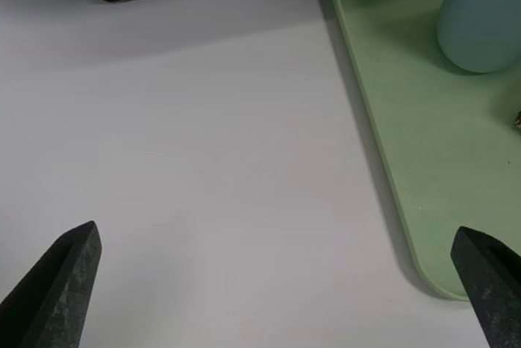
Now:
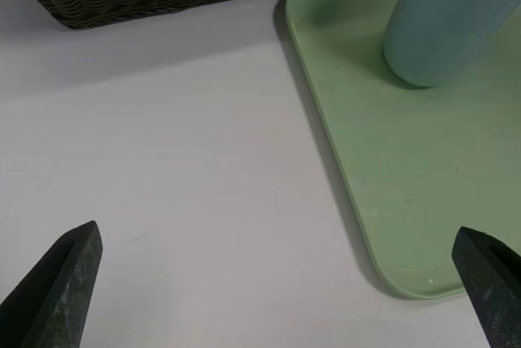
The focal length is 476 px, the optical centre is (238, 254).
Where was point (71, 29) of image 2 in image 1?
[106, 1]
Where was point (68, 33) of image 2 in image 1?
[105, 6]
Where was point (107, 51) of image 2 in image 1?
[143, 26]
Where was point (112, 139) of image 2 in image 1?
[145, 120]
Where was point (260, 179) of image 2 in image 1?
[297, 167]
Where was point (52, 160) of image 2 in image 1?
[84, 140]
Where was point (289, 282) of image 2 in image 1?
[324, 277]
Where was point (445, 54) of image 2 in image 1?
[505, 39]
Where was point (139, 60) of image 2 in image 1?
[176, 37]
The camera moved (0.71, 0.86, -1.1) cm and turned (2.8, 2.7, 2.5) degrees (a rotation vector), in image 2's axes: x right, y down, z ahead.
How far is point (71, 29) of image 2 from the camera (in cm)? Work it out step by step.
In image 1: (106, 1)
Lens distortion: small
Corrected for the turn = (106, 1) rotated by (-2.8, -2.7, -2.5) degrees = (75, 33)
Parallax in x = 75 - 71 = 4 px, too small to triangulate
Estimated depth ≈ 36.7 cm
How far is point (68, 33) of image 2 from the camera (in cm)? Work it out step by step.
In image 1: (105, 6)
Lens distortion: small
Corrected for the turn = (105, 6) rotated by (-2.8, -2.7, -2.5) degrees = (74, 38)
Parallax in x = 74 - 68 = 6 px, too small to triangulate
Estimated depth ≈ 36.7 cm
